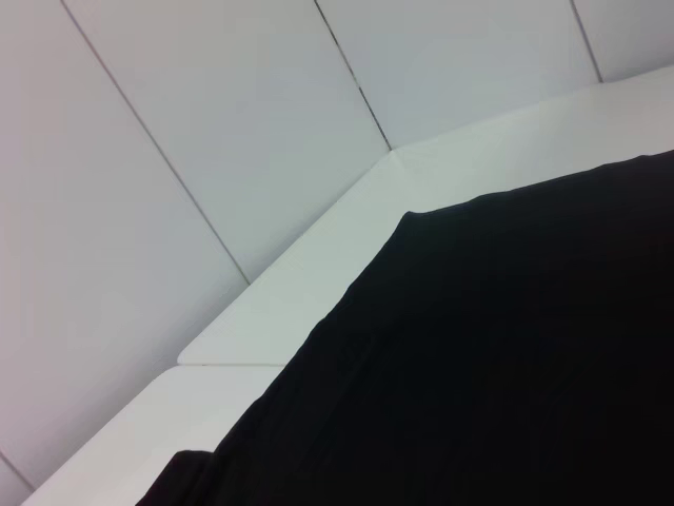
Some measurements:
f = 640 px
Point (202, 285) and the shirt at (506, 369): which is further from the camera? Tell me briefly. Of point (202, 285) and the shirt at (506, 369), the camera is farther from point (202, 285).
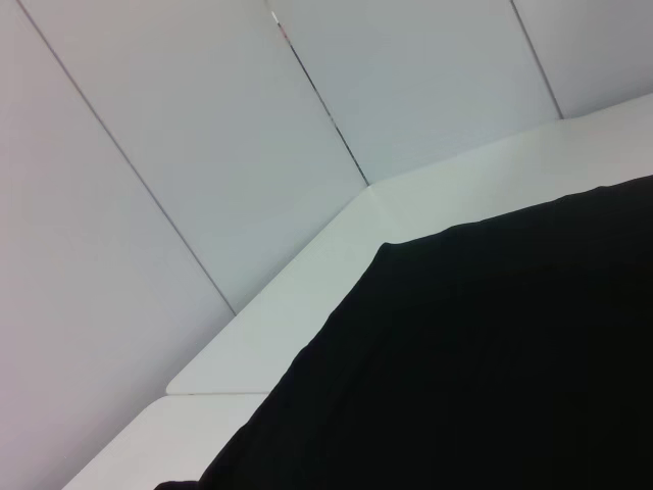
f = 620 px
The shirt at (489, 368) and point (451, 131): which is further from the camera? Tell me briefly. Of the shirt at (489, 368) and point (451, 131), the camera is farther from point (451, 131).
